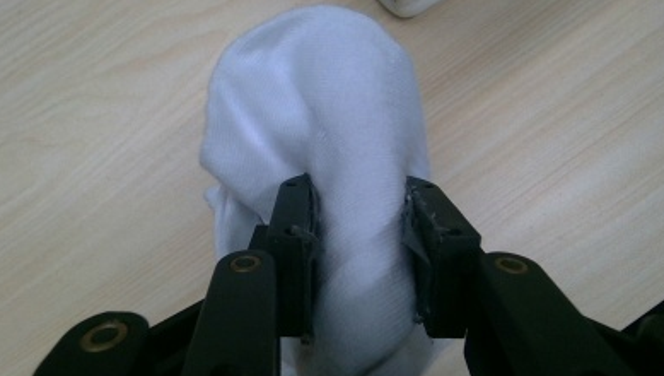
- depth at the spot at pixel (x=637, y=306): 0.184 metres
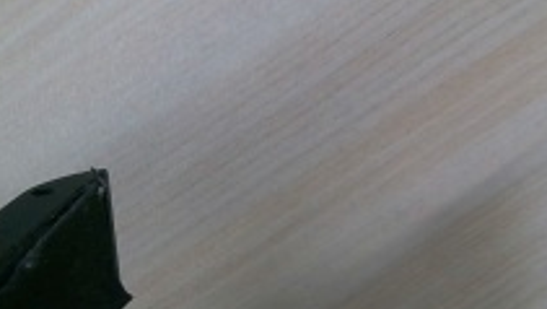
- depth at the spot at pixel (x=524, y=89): 0.126 metres
